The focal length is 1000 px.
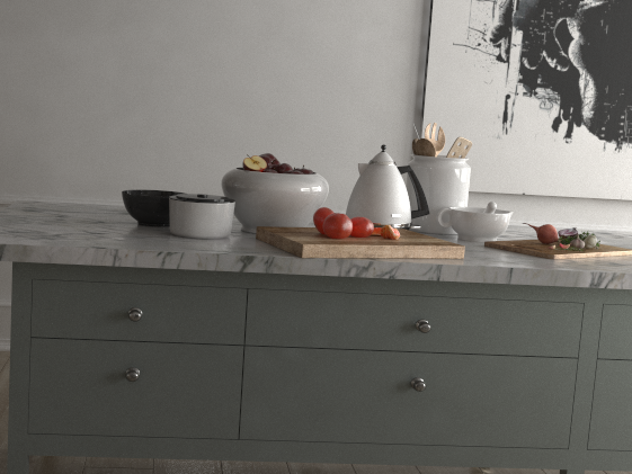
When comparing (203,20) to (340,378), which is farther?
(203,20)

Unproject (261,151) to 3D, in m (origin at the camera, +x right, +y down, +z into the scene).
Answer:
(-0.22, -0.35, 4.05)

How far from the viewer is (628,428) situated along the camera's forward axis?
240 centimetres

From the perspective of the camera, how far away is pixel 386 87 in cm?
409

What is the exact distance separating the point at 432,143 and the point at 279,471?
1.03 m

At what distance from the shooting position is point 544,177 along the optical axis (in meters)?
4.19

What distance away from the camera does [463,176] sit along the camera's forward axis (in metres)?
2.75

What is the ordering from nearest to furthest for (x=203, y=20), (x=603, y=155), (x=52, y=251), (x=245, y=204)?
(x=52, y=251)
(x=245, y=204)
(x=203, y=20)
(x=603, y=155)

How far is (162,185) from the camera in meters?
4.01

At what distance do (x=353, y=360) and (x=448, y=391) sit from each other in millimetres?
238

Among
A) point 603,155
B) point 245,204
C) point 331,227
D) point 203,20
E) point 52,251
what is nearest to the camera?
point 52,251

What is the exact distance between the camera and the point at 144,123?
397 cm

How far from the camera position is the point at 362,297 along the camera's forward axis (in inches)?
89.2

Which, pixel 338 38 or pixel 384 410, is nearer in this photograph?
pixel 384 410

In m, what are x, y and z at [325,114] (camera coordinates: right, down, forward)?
(0.04, -0.50, 4.07)

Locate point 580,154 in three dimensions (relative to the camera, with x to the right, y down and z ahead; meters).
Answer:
(1.09, -0.34, 4.20)

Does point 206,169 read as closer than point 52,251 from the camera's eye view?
No

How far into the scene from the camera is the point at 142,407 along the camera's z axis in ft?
7.31

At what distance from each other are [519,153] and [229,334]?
2.26 metres

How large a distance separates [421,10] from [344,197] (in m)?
0.81

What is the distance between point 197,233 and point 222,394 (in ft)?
1.23

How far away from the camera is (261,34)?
399 centimetres

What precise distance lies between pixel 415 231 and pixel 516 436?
0.66m
